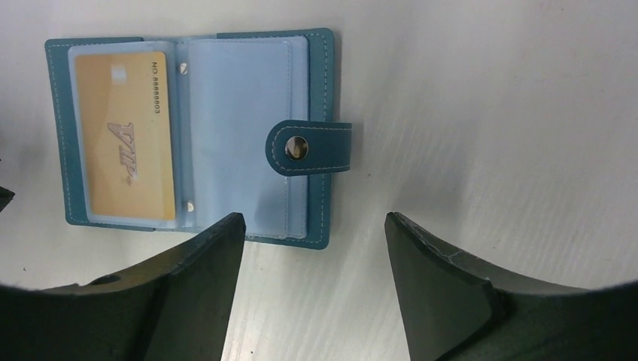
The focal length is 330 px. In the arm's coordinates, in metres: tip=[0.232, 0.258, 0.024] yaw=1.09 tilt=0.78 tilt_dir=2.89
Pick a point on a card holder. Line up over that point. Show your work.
Card holder: pixel (251, 79)
Spot straight below the gripper: (317, 214)
Error right in the image ≈ -0.031 m
Error up in the image ≈ 0.064 m
Image right, in the arm's axes = (cos(yaw), sin(yaw)) = (cos(1.09), sin(1.09)) = (0.462, 0.887)
Image up, in the arm's axes = (-sin(yaw), cos(yaw)) = (-0.887, 0.462)
Move = error right * image right + error up * image up = -0.031 * (0.462, 0.887) + 0.064 * (-0.887, 0.462) = (-0.071, 0.002) m
Target = tip + move = (0.232, 0.258) + (-0.071, 0.002) = (0.161, 0.260) m
Length of the move = sqrt((-0.071)^2 + 0.002^2) = 0.071 m
Lined up before the move (within 0.02 m)? 0.071 >= 0.02, so no
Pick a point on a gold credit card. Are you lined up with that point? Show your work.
Gold credit card: pixel (123, 88)
Spot straight below the gripper: (317, 214)
Error right in the image ≈ -0.100 m
Error up in the image ≈ 0.062 m
Image right, in the arm's axes = (cos(yaw), sin(yaw)) = (cos(1.09), sin(1.09)) = (0.462, 0.887)
Image up, in the arm's axes = (-sin(yaw), cos(yaw)) = (-0.887, 0.462)
Move = error right * image right + error up * image up = -0.100 * (0.462, 0.887) + 0.062 * (-0.887, 0.462) = (-0.101, -0.060) m
Target = tip + move = (0.232, 0.258) + (-0.101, -0.060) = (0.131, 0.198) m
Length of the move = sqrt((-0.101)^2 + (-0.060)^2) = 0.117 m
Lined up (within 0.02 m)? 0.117 >= 0.02, so no
